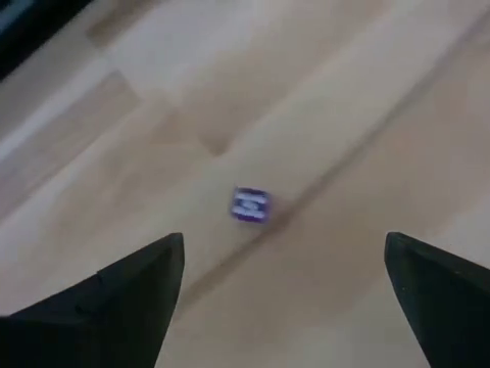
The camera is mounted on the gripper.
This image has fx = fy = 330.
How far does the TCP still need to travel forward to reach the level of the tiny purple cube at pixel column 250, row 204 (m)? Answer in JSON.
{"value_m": 0.027}

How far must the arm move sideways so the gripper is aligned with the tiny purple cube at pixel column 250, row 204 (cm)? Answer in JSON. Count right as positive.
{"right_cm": -1.3}

